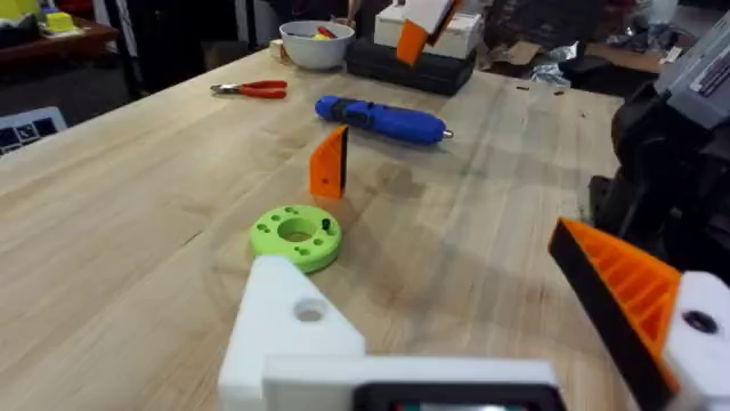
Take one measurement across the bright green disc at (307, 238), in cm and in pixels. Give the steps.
True size ~ 8.8 cm
Opposite edges: (257, 220), (338, 250)
Size in pixels = sqrt((338 - 257)**2 + (250 - 220)**2) = 86 px
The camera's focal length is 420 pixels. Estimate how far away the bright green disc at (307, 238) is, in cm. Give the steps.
Distance = focal length * true size / size in pixels = 420 * 8.8 / 86 = 43.0 cm
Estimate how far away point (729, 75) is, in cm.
31.8
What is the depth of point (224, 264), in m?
0.395
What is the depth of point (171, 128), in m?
0.613
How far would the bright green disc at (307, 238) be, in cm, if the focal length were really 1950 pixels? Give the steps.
Distance = focal length * true size / size in pixels = 1950 * 8.8 / 86 = 199.5 cm
